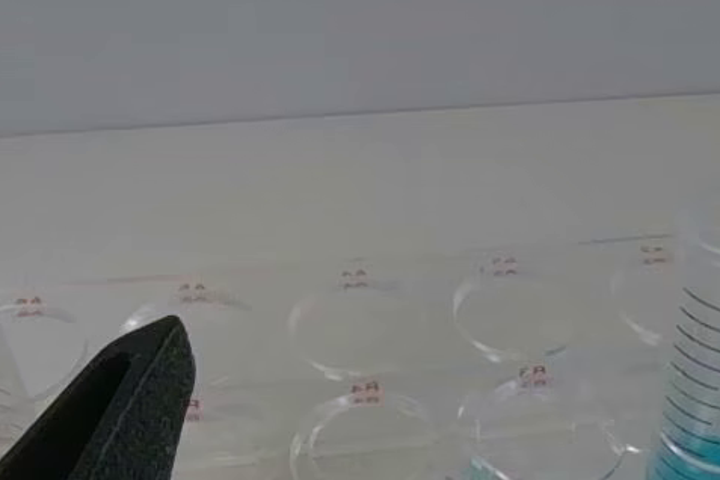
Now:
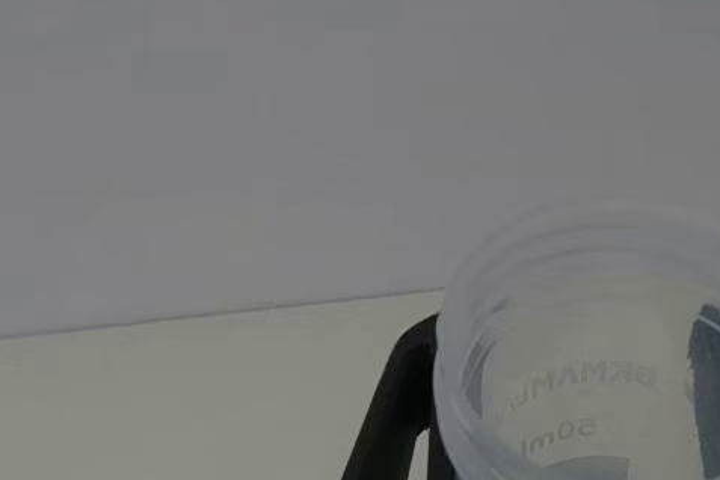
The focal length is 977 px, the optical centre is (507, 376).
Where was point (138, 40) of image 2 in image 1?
out of view
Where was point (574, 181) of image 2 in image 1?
out of view
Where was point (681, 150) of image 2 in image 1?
out of view
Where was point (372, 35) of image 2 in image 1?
out of view
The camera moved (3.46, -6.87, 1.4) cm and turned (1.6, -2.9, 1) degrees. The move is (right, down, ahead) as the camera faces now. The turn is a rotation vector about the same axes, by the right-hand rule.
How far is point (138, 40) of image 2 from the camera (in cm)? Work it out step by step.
Match in image 1: out of view, so can't triangulate
Depth by eye: about 30.9 cm
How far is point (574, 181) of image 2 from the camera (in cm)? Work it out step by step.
Match in image 1: out of view, so can't triangulate
Depth by eye: about 37.7 cm
